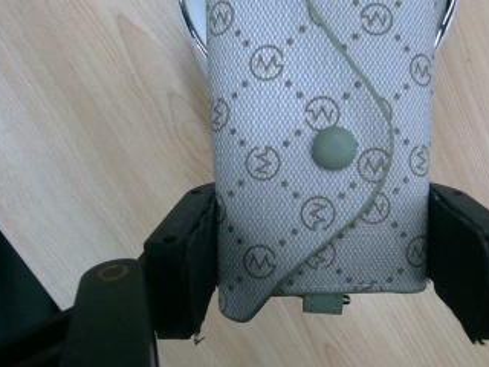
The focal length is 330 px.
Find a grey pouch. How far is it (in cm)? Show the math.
Location: (323, 153)
Edges: (214, 160), (428, 160)
Size in the image = 428 - 214 = 214 px
True size ≈ 5.5 cm
Depth = focal length · true size / size in the image = 330 · 5.5 / 214 = 8.5 cm
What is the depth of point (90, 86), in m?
0.208
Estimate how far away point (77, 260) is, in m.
0.212
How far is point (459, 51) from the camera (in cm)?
26.3
